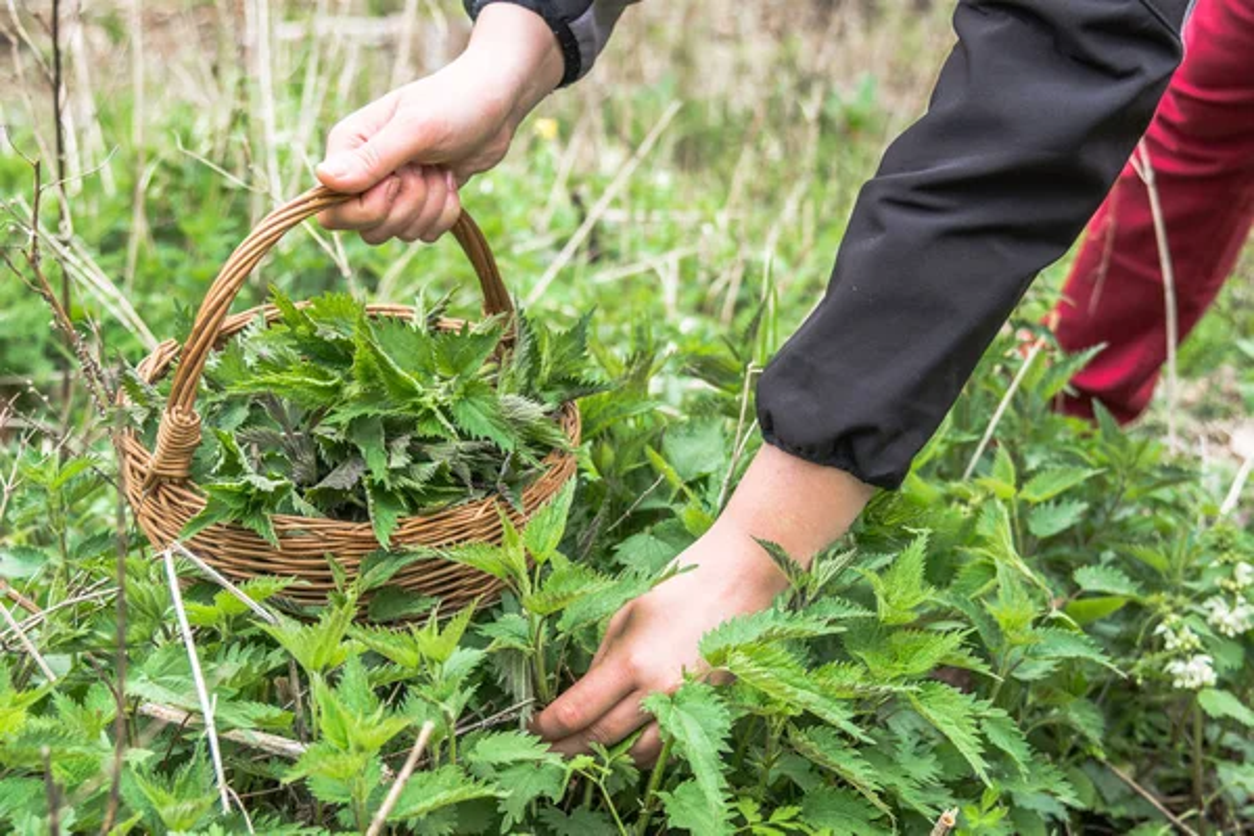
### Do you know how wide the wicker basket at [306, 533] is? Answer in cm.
22.6 cm

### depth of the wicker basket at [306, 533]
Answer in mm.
1026 mm

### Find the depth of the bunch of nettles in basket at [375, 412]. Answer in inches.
40.9 in

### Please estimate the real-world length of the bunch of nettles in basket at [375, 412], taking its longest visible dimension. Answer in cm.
25.7 cm

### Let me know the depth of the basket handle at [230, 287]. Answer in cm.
100.7 cm

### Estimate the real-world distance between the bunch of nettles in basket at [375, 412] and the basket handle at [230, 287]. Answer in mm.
103 mm

